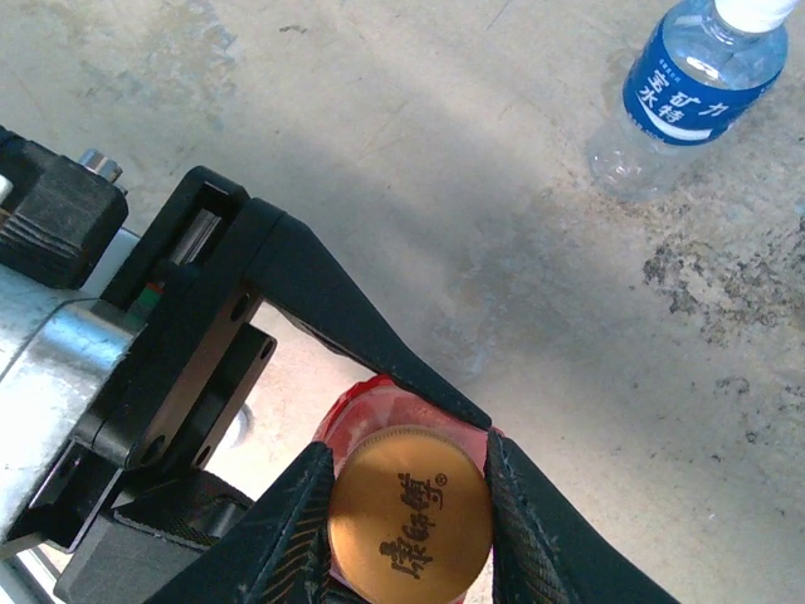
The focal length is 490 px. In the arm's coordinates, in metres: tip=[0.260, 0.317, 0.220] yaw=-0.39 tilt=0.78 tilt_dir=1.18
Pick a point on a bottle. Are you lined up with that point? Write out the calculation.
Bottle: at (713, 55)
Where the gripper would land if lowered straight down: (410, 467)
Gap right in the image ≈ 0.145 m
Gap up in the image ≈ 0.179 m
Image right, in the arm's axes = (cos(yaw), sin(yaw)) = (cos(-0.39), sin(-0.39)) = (0.925, -0.380)
Image up, in the arm's axes = (-sin(yaw), cos(yaw)) = (0.380, 0.925)
Move = gap right × image right + gap up × image up = 0.145 × (0.925, -0.380) + 0.179 × (0.380, 0.925) = (0.202, 0.110) m
Target = tip + move = (0.260, 0.317) + (0.202, 0.110) = (0.462, 0.427) m
Length of the move = √(0.202² + 0.110²) = 0.230 m
Lined up (within 0.02 m)? 0.230 ≥ 0.02, so no
